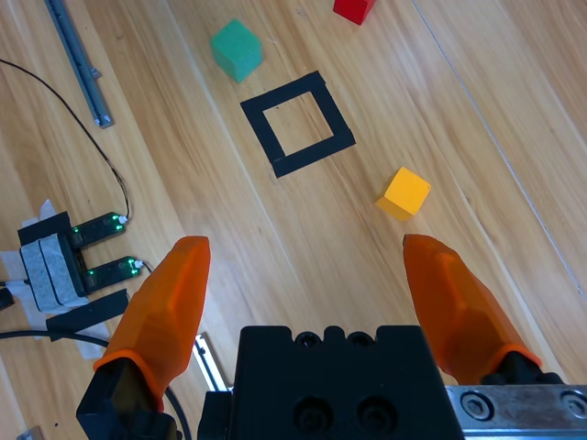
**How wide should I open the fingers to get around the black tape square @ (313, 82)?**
Approximately 10.1 cm.

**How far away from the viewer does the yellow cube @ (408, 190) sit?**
Approximately 37.4 cm.

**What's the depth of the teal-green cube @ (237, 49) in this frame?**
Approximately 38.8 cm.

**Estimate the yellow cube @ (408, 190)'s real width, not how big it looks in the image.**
Approximately 3.8 cm.

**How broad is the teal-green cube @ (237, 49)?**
Approximately 5.4 cm.

